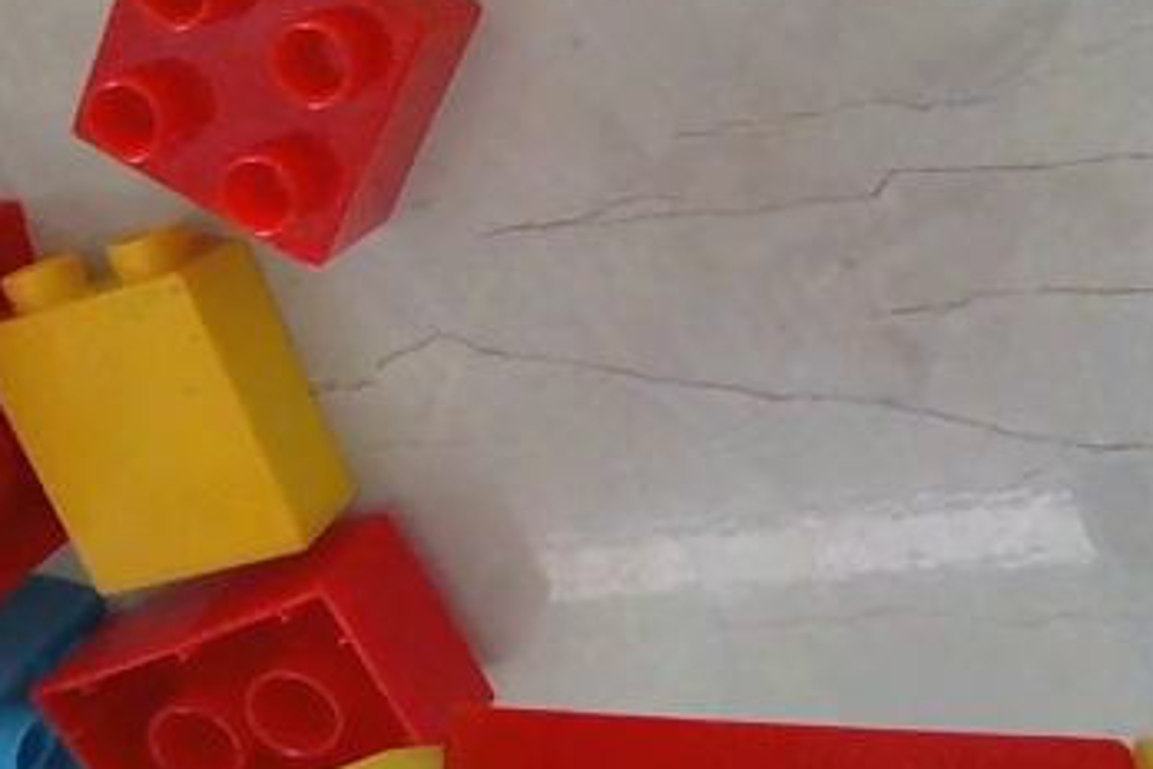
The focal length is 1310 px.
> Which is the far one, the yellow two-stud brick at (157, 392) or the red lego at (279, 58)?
the yellow two-stud brick
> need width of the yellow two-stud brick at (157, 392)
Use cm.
3.5 cm
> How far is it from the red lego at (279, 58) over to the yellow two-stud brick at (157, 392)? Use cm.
5.0 cm
